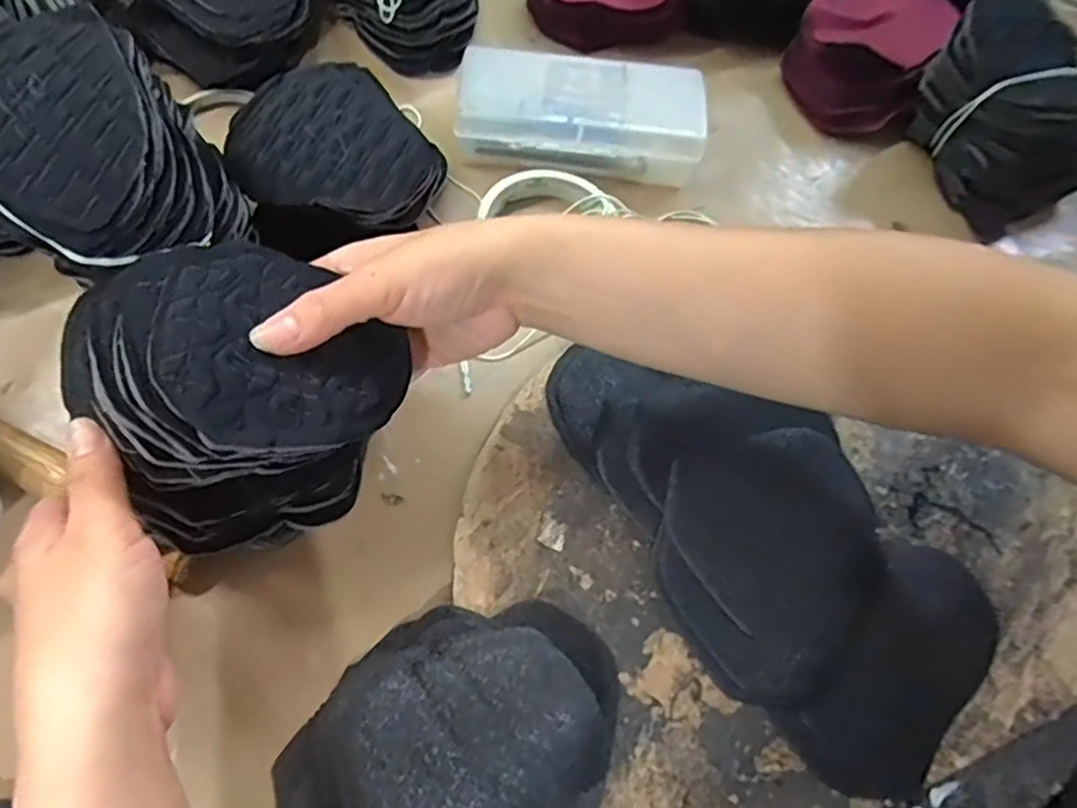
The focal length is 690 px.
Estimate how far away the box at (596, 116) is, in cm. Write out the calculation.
Opposite edges: (456, 101), (708, 130)
True size: about 17.2 cm
Size in pixels = sqrt((708 - 456)^2 + (130 - 101)^2) = 254 px
Distance = focal length * true size / size in pixels = 690 * 17.2 / 254 = 46.7 cm
